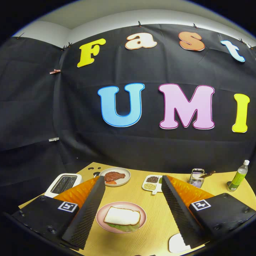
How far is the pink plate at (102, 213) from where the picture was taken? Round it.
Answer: 33 cm.
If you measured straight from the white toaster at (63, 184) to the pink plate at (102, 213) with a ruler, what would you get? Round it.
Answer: 20 cm.
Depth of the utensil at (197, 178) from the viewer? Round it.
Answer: 43 cm.
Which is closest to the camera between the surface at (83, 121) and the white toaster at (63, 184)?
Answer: The white toaster at (63, 184).
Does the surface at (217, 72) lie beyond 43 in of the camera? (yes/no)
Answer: No.
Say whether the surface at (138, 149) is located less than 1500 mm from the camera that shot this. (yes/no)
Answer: Yes.
